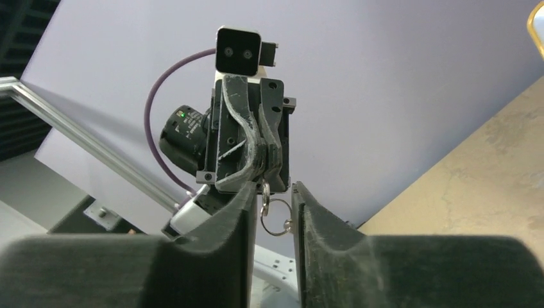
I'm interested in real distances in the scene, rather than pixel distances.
Euclidean the spot at (294, 279)–the spot at (516, 175): 0.443 m
range to the spot at (294, 279): 0.509 m
closer: the spot at (323, 101) or the spot at (463, 222): The spot at (463, 222)
larger camera distance the spot at (130, 124) or the spot at (23, 39): The spot at (23, 39)
the spot at (516, 175) depth: 0.496 m
est. distance the spot at (23, 39) to the spot at (168, 190): 2.451 m
the spot at (168, 190) distance from viewpoint: 0.811 m
